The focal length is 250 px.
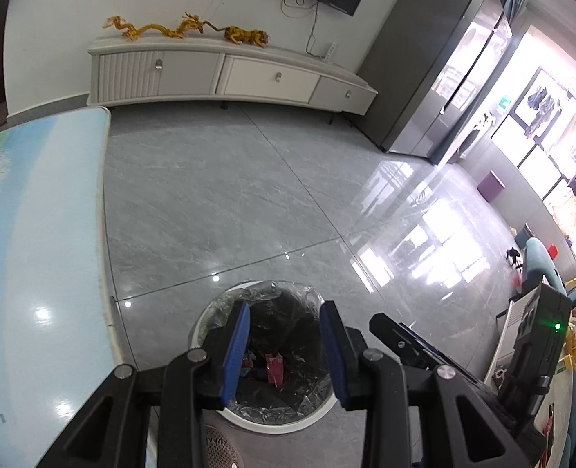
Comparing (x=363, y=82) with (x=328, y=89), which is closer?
(x=328, y=89)

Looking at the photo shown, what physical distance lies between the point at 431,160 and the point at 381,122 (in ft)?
3.194

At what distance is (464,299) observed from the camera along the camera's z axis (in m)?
1.083

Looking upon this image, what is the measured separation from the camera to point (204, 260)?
69.7 centimetres

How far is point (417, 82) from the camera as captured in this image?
133.9 cm

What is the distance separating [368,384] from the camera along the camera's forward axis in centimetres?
6.7

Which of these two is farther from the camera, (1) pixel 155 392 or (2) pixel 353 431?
(2) pixel 353 431

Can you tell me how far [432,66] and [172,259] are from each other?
1.865 metres

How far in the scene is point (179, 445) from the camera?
0.039 meters

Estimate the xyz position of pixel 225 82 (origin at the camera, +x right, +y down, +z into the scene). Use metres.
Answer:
(-0.311, -0.766, 1.074)

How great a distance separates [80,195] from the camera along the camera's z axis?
6.55 inches

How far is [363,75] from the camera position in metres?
1.667

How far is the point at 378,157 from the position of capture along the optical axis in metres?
1.686

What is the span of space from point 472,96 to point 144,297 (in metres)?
2.685

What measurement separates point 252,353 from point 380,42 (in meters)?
2.146

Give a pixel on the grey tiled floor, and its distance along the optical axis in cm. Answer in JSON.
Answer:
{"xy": [215, 195], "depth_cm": 86.8}

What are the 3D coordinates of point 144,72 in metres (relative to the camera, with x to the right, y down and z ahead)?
(-0.616, -0.709, 0.791)

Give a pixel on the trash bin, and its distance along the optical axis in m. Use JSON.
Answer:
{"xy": [266, 351], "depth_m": 0.477}

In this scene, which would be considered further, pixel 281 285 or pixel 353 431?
pixel 353 431
